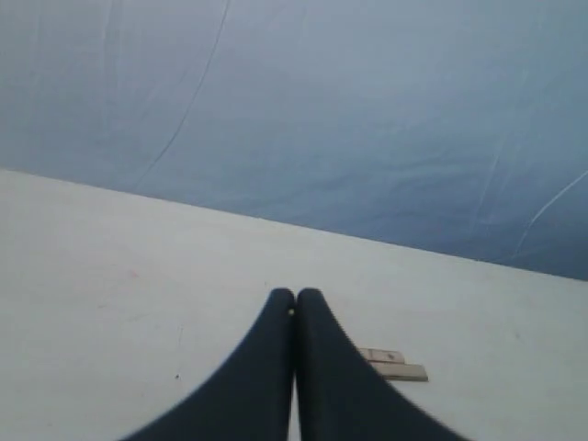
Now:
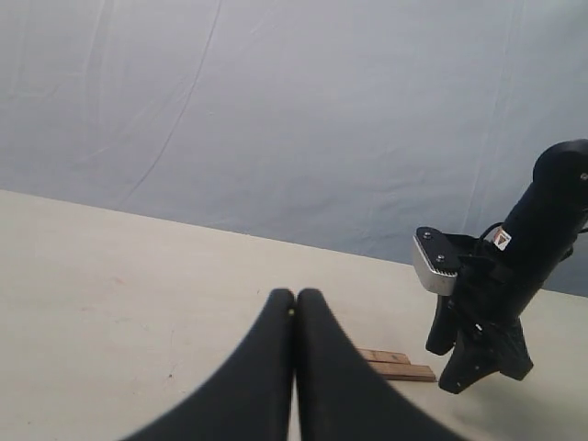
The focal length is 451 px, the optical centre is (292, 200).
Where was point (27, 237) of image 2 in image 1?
[49, 227]
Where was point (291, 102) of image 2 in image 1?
[309, 80]
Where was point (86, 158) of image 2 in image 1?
[106, 135]
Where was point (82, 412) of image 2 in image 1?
[96, 415]
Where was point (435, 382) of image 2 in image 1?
[427, 382]
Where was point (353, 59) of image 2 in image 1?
[375, 35]
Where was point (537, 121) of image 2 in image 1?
[569, 101]
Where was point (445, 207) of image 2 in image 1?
[463, 186]
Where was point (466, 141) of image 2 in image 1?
[490, 121]
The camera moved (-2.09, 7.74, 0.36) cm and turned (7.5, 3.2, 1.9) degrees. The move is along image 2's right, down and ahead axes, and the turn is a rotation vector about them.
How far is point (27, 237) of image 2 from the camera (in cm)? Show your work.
Match in image 1: (49, 227)
Lens distortion: small
Corrected for the turn = (49, 227) rotated by (-7.5, -3.2, -1.9) degrees = (13, 298)
Disparity in y = 298 - 237 = 61 px
Pixels from centre = 298 - 200 = 98 px
Depth = (focal length · move down - pixels from centre · move ahead) / disparity = (451 · 7.74 - 98 · 0.36) / 61 = (3490.74 - 35.28) / 61 = 3455.46 / 61 = 56.6 cm
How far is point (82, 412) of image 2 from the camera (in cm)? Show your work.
Match in image 1: (96, 415)
Lens distortion: small
Corrected for the turn = (96, 415) rotated by (-7.5, -3.2, -1.9) degrees = (57, 508)
Disparity in y = 508 - 412 = 96 px
Pixels from centre = 508 - 200 = 308 px
Depth = (focal length · move down - pixels from centre · move ahead) / disparity = (451 · 7.74 - 308 · 0.36) / 96 = (3490.74 - 110.88) / 96 = 3379.86 / 96 = 35.2 cm
